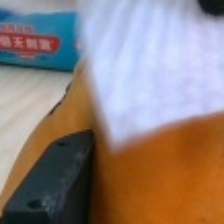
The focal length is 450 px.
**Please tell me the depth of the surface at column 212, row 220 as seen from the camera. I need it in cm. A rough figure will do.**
~8 centimetres.

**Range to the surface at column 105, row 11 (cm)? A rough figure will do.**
~8 centimetres.

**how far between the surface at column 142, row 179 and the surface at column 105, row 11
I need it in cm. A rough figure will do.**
~3 centimetres.

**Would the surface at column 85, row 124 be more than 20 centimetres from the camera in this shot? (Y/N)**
N.

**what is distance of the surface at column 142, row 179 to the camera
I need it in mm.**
~84 millimetres.

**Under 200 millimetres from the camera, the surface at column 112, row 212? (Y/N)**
Y.

